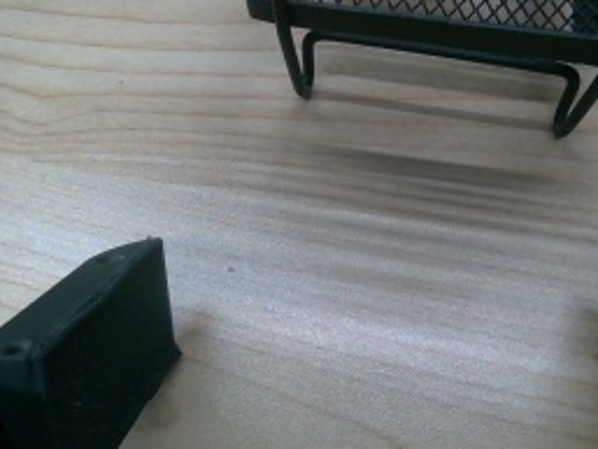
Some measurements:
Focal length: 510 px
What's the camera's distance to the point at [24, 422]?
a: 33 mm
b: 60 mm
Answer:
b
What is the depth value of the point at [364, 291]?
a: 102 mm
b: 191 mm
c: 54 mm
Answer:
a
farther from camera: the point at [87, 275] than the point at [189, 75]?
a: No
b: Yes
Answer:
a
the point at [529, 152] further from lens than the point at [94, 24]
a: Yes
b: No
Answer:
b
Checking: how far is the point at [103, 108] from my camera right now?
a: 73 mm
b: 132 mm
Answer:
b
